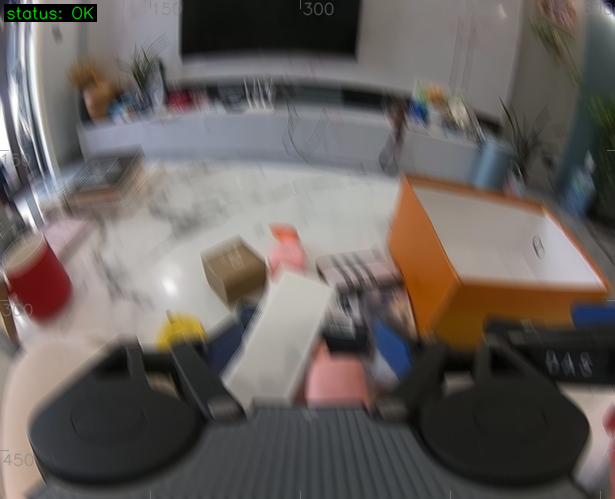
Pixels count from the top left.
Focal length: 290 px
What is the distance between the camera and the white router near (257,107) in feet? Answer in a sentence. The white router near (257,107) appears at a camera distance of 5 ft.
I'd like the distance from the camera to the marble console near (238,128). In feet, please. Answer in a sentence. Relative to the camera, the marble console near (238,128) sits at a depth of 5 ft.
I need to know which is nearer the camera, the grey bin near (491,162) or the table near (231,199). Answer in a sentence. Of the two, the grey bin near (491,162) and the table near (231,199), the one nearest the camera is the table.
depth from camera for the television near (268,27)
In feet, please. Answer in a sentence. Along the camera's viewing axis, the television near (268,27) is 4 ft out.
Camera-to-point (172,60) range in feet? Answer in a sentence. Measured from the camera, point (172,60) is 5 ft away.
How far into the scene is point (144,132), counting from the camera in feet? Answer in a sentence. The distance from the camera to point (144,132) is 6 ft.
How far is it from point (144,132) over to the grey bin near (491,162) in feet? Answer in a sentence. The actual distance between point (144,132) and the grey bin near (491,162) is close to 8 ft.
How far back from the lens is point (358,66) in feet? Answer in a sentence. Relative to the camera, point (358,66) sits at a depth of 5 ft.
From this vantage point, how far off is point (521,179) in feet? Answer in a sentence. The z-distance from the camera to point (521,179) is 5 ft.
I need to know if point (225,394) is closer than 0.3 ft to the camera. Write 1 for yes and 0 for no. 1
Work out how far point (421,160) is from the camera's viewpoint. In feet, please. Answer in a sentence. Seen from the camera, point (421,160) lies at a depth of 5 ft.
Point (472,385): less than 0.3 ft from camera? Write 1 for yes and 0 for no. 1
